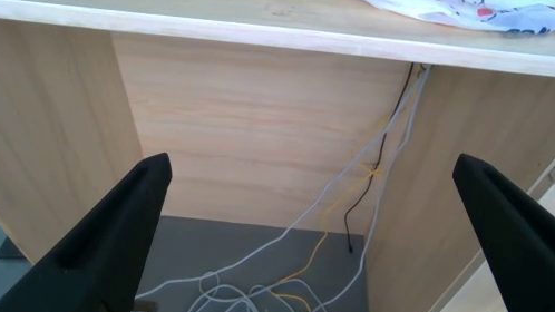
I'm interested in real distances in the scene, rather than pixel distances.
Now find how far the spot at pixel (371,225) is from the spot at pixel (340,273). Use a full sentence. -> The spot at pixel (340,273) and the spot at pixel (371,225) are 18.9 centimetres apart.
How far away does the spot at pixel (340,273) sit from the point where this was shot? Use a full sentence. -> From the lens, the spot at pixel (340,273) is about 120.7 centimetres away.
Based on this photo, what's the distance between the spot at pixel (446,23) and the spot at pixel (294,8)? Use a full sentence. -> Taking depth into account, the spot at pixel (446,23) and the spot at pixel (294,8) are 14.3 centimetres apart.
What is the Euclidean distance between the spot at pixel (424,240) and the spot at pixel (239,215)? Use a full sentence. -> The vector from the spot at pixel (424,240) to the spot at pixel (239,215) has a length of 71.3 centimetres.
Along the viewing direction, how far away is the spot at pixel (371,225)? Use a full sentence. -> Seen from the camera, the spot at pixel (371,225) lies at a depth of 120.5 centimetres.
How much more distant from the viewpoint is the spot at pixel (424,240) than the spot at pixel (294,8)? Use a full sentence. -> The spot at pixel (424,240) is farther from the camera than the spot at pixel (294,8) by 40.7 centimetres.
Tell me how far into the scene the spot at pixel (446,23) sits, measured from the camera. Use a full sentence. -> The spot at pixel (446,23) appears at a camera distance of 35.1 centimetres.
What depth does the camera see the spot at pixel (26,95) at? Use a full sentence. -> The picture puts the spot at pixel (26,95) at a depth of 66.4 centimetres.
